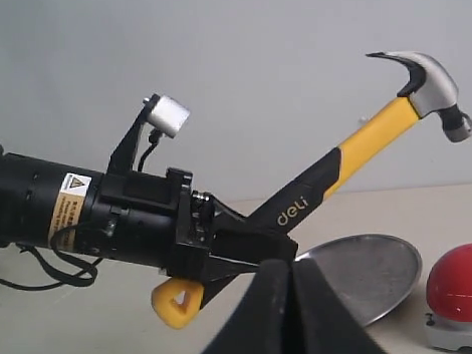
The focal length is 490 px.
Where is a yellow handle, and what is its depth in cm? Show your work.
Position in the image: (177, 300)
Opposite edges: (171, 326), (180, 279)
Size in pixels = √((180 − 171)² + (326 − 279)²) = 48 px
Actual size ≈ 3.7 cm
Distance from the camera = focal length × actual size ÷ size in pixels = 490 × 3.7 ÷ 48 = 37.8 cm
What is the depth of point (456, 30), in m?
0.654
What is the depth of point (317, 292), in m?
0.097
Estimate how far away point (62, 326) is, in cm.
79.0
